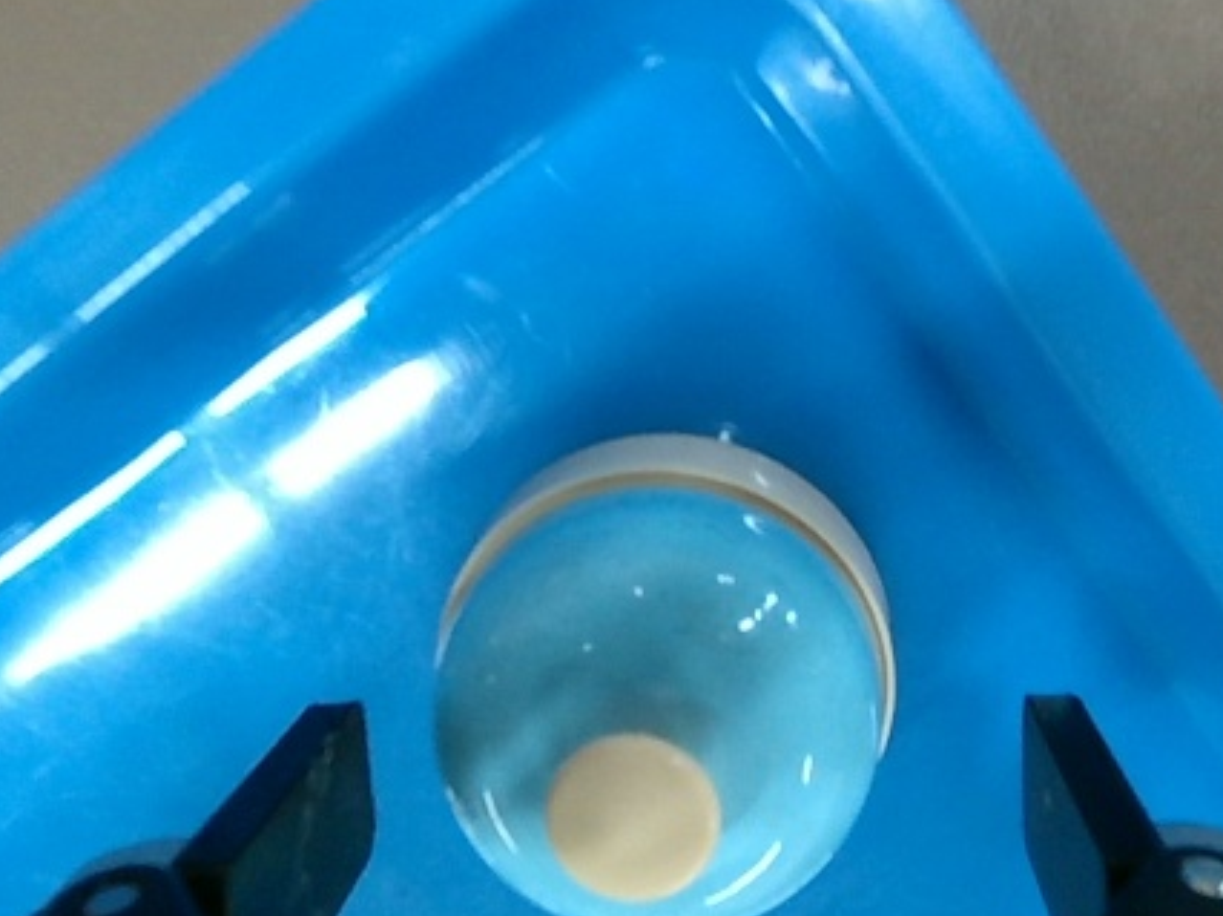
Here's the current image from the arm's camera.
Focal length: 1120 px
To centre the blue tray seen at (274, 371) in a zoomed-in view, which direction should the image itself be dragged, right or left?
right
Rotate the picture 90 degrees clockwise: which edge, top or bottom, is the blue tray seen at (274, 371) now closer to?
top
